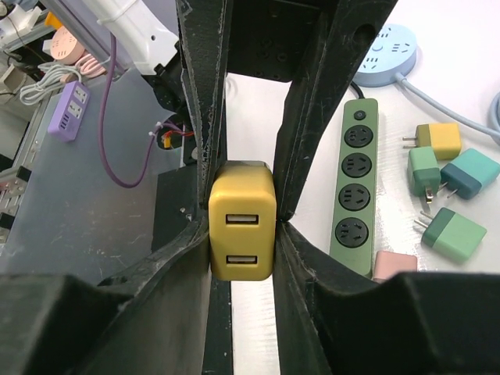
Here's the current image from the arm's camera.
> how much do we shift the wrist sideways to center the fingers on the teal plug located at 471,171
24.8cm right.
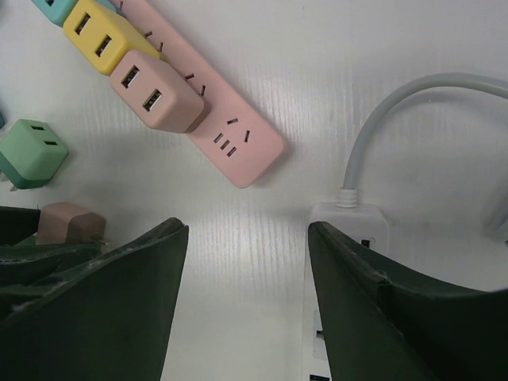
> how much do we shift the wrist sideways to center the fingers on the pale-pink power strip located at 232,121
1.1cm left.
